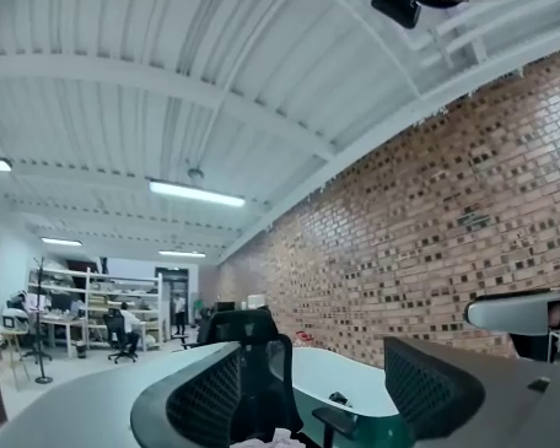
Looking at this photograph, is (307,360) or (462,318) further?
(307,360)

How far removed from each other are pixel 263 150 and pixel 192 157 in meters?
0.923

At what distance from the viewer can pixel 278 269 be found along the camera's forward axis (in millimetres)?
2736

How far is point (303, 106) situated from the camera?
1708 millimetres

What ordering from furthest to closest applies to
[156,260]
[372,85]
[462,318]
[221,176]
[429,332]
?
[156,260]
[221,176]
[372,85]
[429,332]
[462,318]

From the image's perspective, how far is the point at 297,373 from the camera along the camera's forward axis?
1.500m

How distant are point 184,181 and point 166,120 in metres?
1.106

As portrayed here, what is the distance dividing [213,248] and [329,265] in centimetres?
431.5

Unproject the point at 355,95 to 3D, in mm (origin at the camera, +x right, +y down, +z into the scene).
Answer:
(666, -1270, 1527)

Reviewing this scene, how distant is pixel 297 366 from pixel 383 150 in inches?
90.53

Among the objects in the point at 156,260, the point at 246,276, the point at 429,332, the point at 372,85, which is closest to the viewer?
the point at 429,332

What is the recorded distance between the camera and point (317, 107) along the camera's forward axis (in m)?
1.705

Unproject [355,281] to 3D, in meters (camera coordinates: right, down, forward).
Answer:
(0.672, 0.518, 1.512)

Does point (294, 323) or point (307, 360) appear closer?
point (307, 360)

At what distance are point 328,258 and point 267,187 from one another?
65.54 inches

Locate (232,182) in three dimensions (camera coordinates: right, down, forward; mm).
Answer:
(-732, -645, 2885)

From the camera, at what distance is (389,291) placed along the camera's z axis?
1204mm

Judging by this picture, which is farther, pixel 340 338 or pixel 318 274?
pixel 318 274

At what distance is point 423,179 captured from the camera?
1140mm

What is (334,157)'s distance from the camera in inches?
81.88

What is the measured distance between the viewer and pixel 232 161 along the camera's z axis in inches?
96.37

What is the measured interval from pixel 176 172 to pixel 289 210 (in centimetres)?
171.3

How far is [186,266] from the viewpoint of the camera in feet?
17.227
